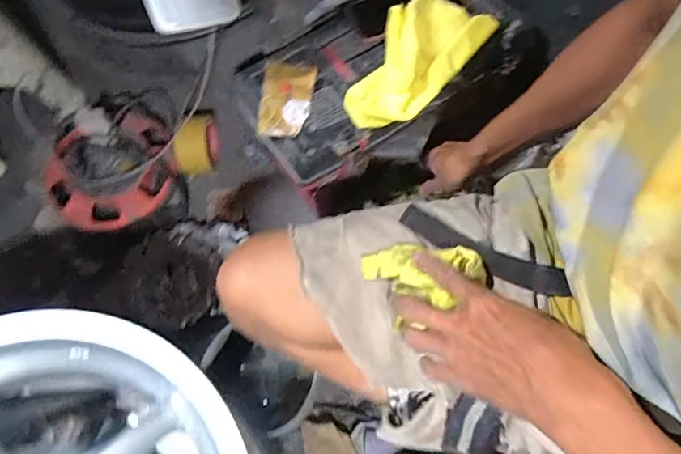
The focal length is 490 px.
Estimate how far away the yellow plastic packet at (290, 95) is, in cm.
66.8
